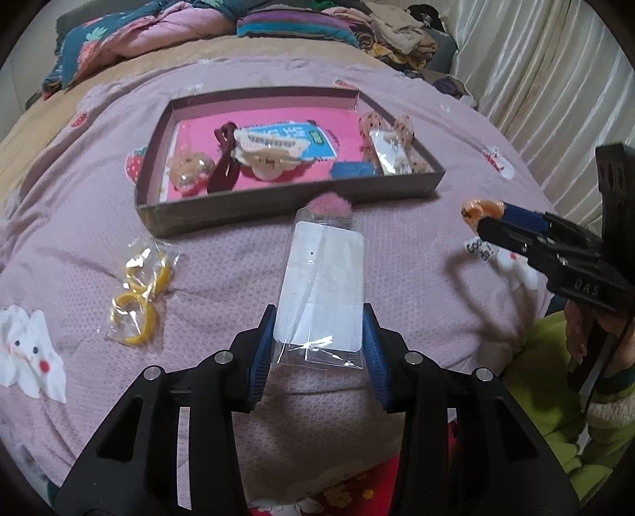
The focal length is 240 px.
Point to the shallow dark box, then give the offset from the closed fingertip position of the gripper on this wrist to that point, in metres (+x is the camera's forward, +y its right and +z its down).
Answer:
[278, 201], offset (0.059, -0.030, -0.076)

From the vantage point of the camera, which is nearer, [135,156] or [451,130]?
[135,156]

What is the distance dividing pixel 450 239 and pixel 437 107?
0.449 meters

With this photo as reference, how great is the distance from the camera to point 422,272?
0.670 ft

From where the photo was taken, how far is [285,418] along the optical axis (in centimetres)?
12.5

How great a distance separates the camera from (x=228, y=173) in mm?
210

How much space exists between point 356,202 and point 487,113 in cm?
167.6

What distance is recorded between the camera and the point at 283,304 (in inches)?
4.23

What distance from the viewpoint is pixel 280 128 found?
0.285 meters

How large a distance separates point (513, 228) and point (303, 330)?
147 millimetres

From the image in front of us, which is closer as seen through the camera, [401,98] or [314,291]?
[314,291]

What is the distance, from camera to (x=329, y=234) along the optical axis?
132 millimetres

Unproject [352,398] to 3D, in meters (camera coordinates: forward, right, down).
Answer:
(0.140, 0.023, 0.096)

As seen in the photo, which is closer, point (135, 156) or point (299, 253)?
point (299, 253)

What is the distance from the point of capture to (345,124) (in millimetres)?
324

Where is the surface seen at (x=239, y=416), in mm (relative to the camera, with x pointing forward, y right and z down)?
(120, -48, 100)

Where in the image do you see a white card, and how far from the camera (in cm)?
(324, 294), 11.4 cm

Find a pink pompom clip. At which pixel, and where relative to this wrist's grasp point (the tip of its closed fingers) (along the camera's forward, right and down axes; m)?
(331,205), offset (0.057, 0.012, -0.072)

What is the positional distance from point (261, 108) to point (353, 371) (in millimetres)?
356

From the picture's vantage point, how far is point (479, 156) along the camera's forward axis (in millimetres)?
377
